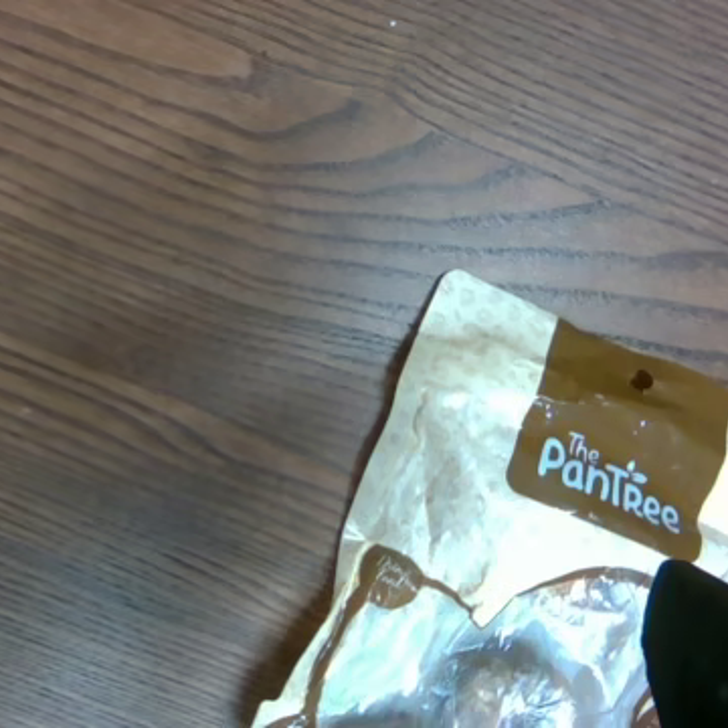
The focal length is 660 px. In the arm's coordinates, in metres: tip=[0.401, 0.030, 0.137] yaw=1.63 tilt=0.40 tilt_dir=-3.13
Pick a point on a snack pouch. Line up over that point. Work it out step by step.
Snack pouch: pixel (573, 464)
Where the gripper would land: (279, 435)
Error right in the image ≈ 0.097 m
Error up in the image ≈ -0.006 m
Image right, in the arm's axes = (cos(yaw), sin(yaw)) = (cos(1.63), sin(1.63)) = (-0.059, 0.998)
Image up, in the arm's axes = (-sin(yaw), cos(yaw)) = (-0.998, -0.059)
Move = error right × image right + error up × image up = 0.097 × (-0.059, 0.998) + (-0.006) × (-0.998, -0.059) = (0.000, 0.097) m
New position = tip + move = (0.401, 0.030) + (0.000, 0.097) = (0.401, 0.127) m
Distance to move = √(0.000² + 0.097²) = 0.097 m
Lined up before the move (within 0.02 m)? 0.097 ≥ 0.02, so no
